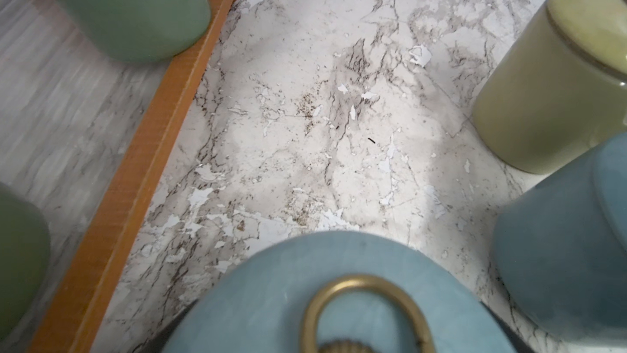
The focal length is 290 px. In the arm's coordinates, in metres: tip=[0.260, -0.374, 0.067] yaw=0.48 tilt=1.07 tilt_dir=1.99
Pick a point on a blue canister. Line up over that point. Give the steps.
Blue canister: at (619, 244)
Where the gripper would land: (334, 311)
Error right in the image: about 0.097 m
Error up in the image: about 0.018 m
Image right, in the arm's axes = (cos(yaw), sin(yaw)) = (cos(0.48), sin(0.48)) = (0.887, 0.462)
Image up, in the arm's axes = (-sin(yaw), cos(yaw)) = (-0.462, 0.887)
Move = error right * image right + error up * image up = 0.097 * (0.887, 0.462) + 0.018 * (-0.462, 0.887) = (0.078, 0.061) m
Target = tip + move = (0.260, -0.374) + (0.078, 0.061) = (0.338, -0.313) m
Length of the move = sqrt(0.078^2 + 0.061^2) = 0.099 m
Lined up before moving (within 0.02 m)? 0.099 >= 0.02, so no
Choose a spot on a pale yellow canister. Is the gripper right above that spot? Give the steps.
Pale yellow canister: at (605, 58)
Where the gripper would land: (334, 311)
Error right in the image: about 0.122 m
Error up in the image: about 0.094 m
Image right, in the arm's axes = (cos(yaw), sin(yaw)) = (cos(0.48), sin(0.48)) = (0.887, 0.462)
Image up, in the arm's axes = (-sin(yaw), cos(yaw)) = (-0.462, 0.887)
Move = error right * image right + error up * image up = 0.122 * (0.887, 0.462) + 0.094 * (-0.462, 0.887) = (0.065, 0.140) m
Target = tip + move = (0.260, -0.374) + (0.065, 0.140) = (0.325, -0.234) m
Length of the move = sqrt(0.065^2 + 0.140^2) = 0.154 m
Lined up (within 0.02 m)? 0.154 >= 0.02, so no
